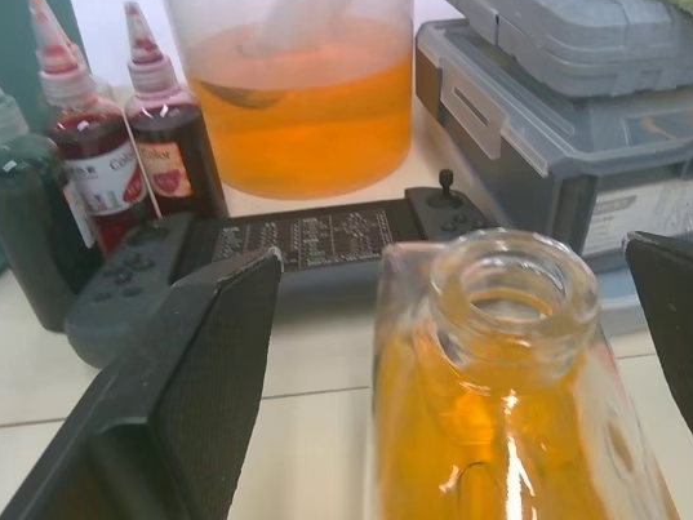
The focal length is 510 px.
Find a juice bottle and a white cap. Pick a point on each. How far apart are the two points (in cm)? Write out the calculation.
Juice bottle: pixel (88, 129), depth ≈ 24.6 cm
White cap: pixel (151, 69), depth ≈ 25.7 cm
Offset in the image plane ≈ 4.1 cm
Depth offset = 25.7 − 24.6 = 1.1 cm
Straight-line distance = √(offset in the image plane² + depth offset²) = √(4.1² + 1.1²) = 4.2 cm
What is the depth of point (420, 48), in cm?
36.3
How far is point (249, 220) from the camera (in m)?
0.28
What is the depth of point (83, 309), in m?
0.22
